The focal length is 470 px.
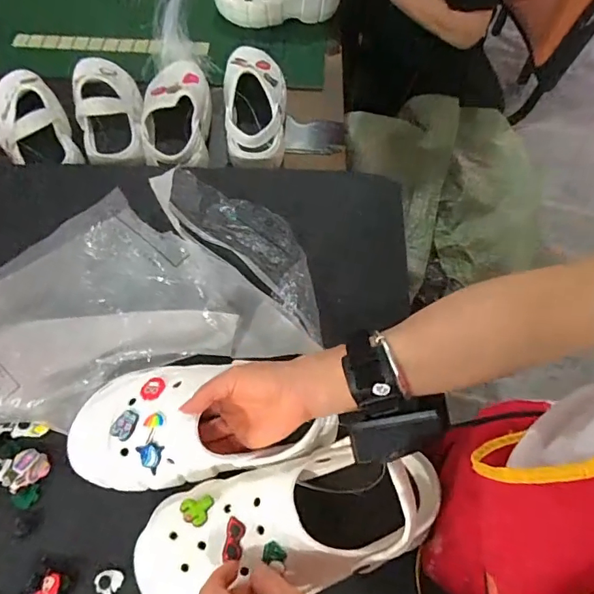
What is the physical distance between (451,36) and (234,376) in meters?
0.884

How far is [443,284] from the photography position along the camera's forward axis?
0.831m

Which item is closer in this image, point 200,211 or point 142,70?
point 200,211

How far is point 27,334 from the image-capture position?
1.479 feet

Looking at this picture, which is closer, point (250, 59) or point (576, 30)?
point (250, 59)

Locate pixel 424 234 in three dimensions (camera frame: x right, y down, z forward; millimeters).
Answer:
(226, -113, 857)

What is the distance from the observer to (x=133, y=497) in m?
0.457

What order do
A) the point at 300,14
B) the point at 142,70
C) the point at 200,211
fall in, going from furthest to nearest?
the point at 300,14, the point at 142,70, the point at 200,211

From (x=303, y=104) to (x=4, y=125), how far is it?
531 millimetres

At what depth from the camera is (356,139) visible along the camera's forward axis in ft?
3.012

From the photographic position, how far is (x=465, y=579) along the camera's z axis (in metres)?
0.360

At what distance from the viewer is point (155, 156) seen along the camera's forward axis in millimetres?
723

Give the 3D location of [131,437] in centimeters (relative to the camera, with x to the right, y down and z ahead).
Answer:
(-14.7, 12.4, 41.5)

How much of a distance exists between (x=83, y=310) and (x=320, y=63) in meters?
0.648

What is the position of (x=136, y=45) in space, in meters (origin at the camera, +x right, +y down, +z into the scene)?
(-0.336, -0.527, 0.971)

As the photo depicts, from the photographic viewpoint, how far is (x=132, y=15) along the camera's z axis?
103.7 cm

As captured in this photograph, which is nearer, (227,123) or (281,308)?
(281,308)

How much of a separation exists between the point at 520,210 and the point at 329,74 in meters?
0.445

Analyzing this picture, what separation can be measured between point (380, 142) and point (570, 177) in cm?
104.2

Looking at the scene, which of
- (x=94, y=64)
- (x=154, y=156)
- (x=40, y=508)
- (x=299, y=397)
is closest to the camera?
(x=299, y=397)

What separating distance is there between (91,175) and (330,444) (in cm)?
50.9

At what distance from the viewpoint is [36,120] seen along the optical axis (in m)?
0.710

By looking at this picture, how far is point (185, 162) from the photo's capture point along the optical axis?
28.79 inches
